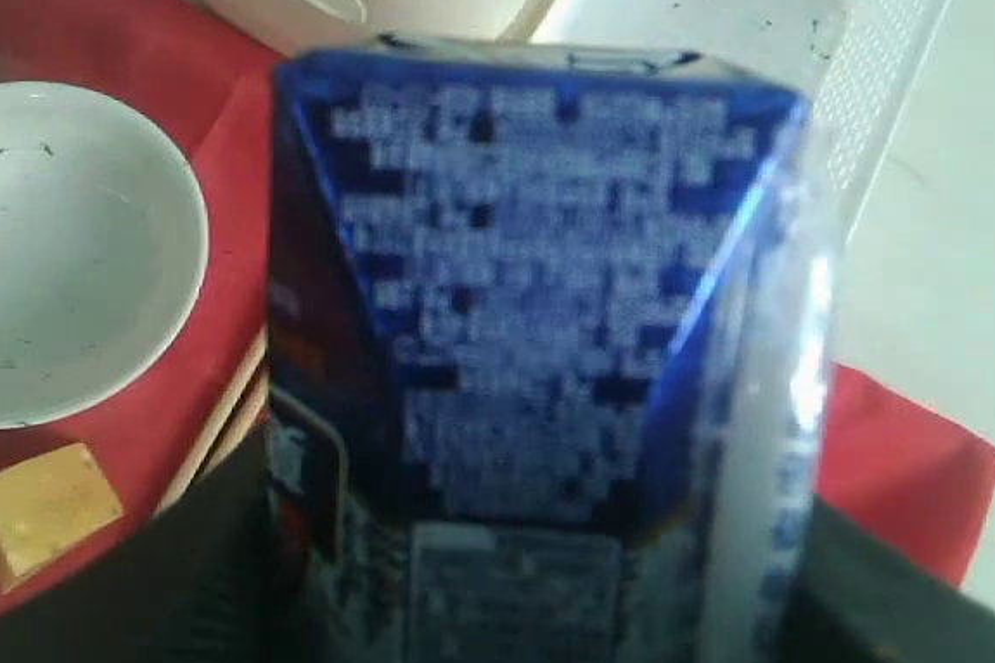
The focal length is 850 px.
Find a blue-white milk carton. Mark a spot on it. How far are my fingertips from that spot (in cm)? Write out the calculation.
Where the fingertips would meet: pixel (502, 462), depth: about 12.0 cm
Blue-white milk carton: pixel (530, 260), depth: about 6.5 cm
Forward = object depth - fingertip depth = 6.5 - 12.0 = -5.5 cm
Right of the fingertips: about 0.1 cm
Down from the fingertips: about -3.1 cm
Straight-line distance = sqrt(forward^2 + right^2 + down^2) = sqrt((-5.5)^2 + 0.1^2 + (-3.1)^2) = 6.3 cm
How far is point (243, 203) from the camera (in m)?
0.38
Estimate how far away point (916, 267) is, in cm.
44.3
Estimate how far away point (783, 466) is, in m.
0.07
